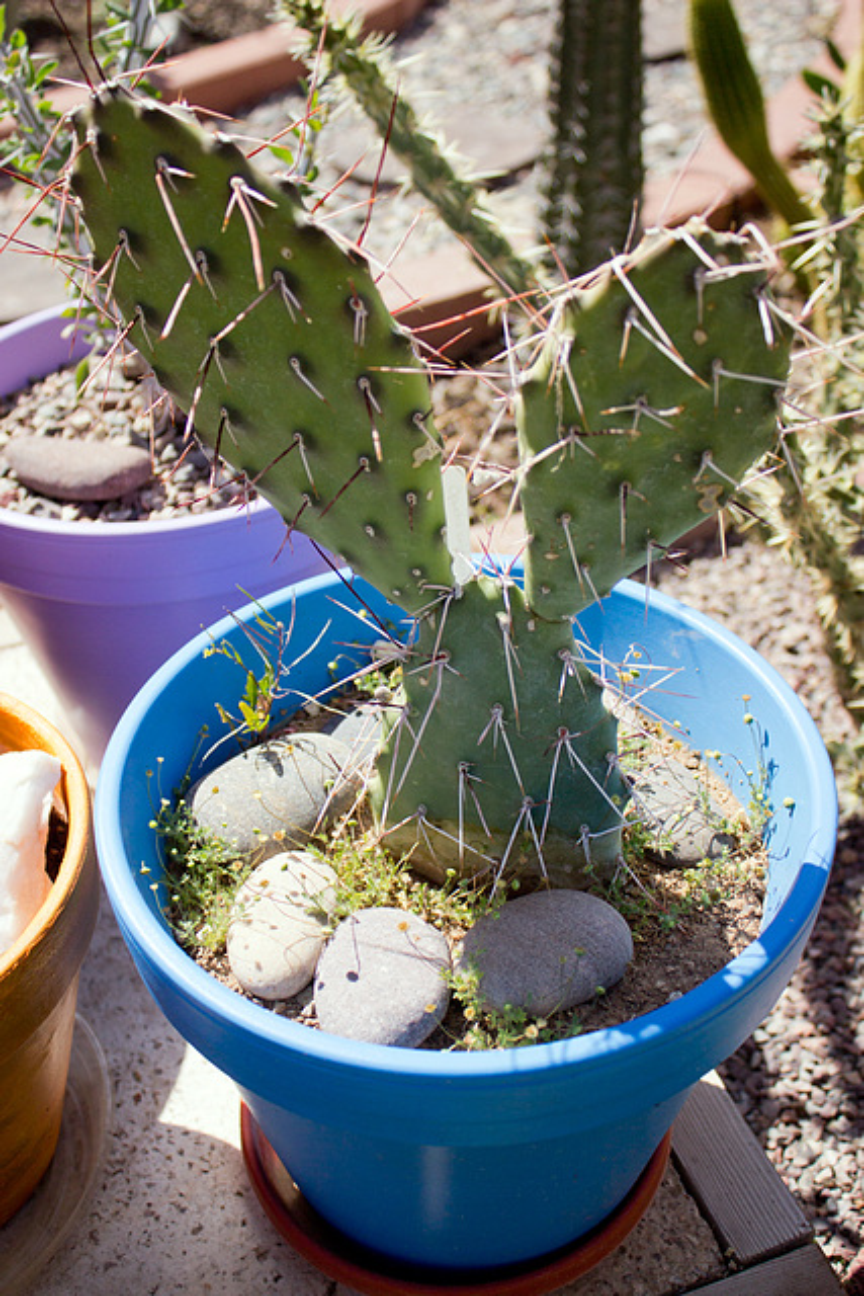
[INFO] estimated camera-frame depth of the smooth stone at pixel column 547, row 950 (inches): 25.6
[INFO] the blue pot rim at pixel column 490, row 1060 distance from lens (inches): 22.7
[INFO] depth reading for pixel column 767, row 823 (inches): 27.8
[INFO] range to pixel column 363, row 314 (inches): 22.5
